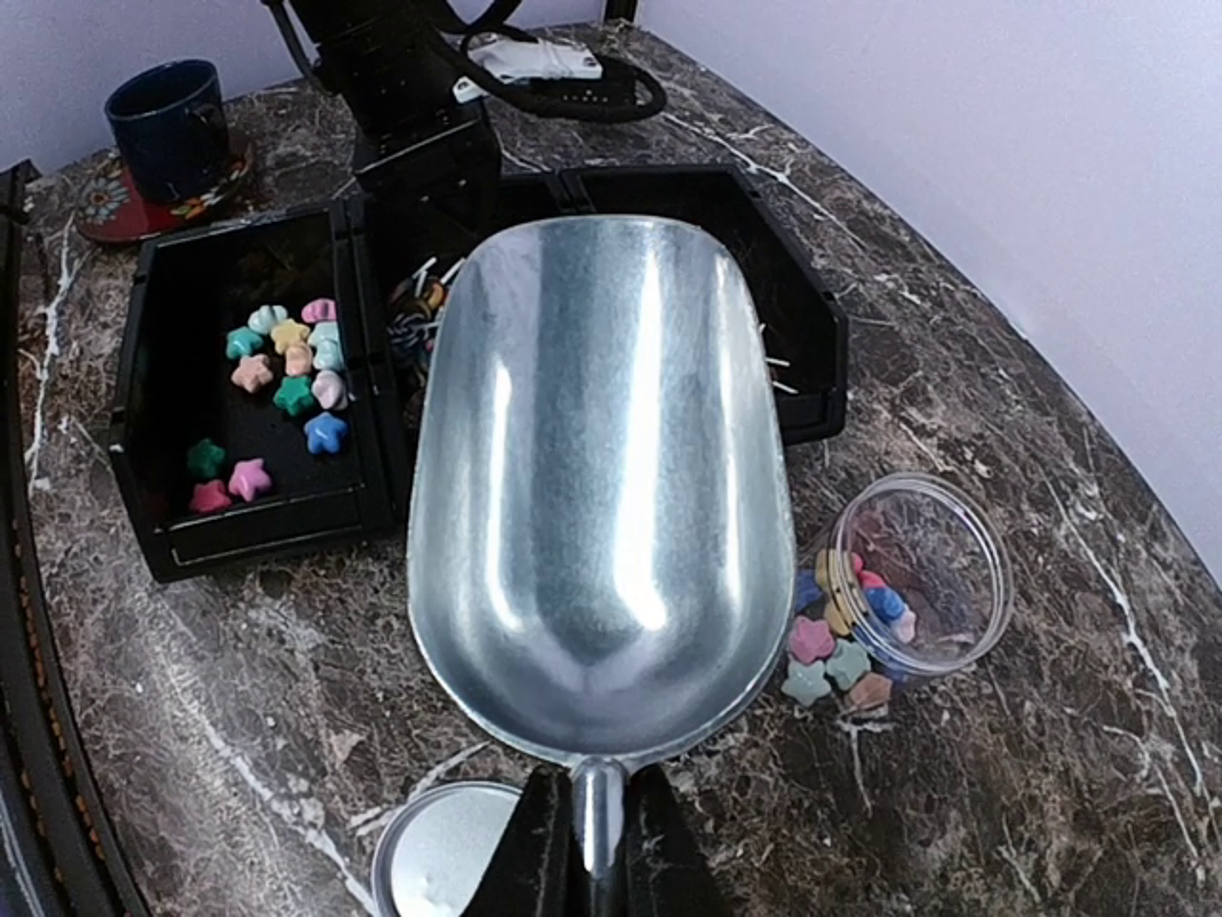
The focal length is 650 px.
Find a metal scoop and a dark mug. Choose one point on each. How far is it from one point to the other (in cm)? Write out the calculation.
Metal scoop: at (600, 539), depth ≈ 11.2 cm
Dark mug: at (167, 115), depth ≈ 33.8 cm
Offset in the image plane ≈ 38.3 cm
Depth offset = 33.8 − 11.2 = 22.6 cm
Total distance = √(offset in the image plane² + depth offset²) = √(38.3² + 22.6²) = 44.5 cm
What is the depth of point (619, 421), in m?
0.12
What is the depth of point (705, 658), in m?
0.10
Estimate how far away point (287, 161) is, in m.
0.46
